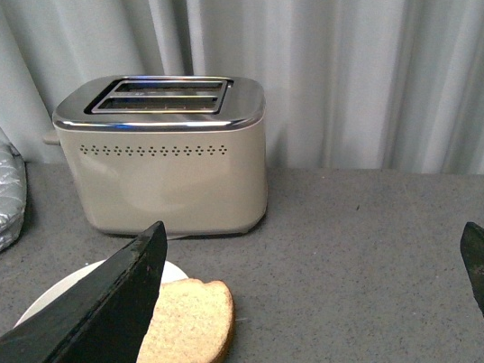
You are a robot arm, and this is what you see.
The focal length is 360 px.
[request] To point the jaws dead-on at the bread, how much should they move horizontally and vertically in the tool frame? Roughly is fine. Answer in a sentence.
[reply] Lining the jaws up with the bread requires a translation of 91 mm to the left and 249 mm down.
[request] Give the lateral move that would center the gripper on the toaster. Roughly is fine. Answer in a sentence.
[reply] To line the gripper up with the toaster, it needs to move 135 mm to the left.
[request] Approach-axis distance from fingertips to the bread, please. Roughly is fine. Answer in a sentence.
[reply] The remaining forward travel before the fingers are even with the bread is 136 mm.
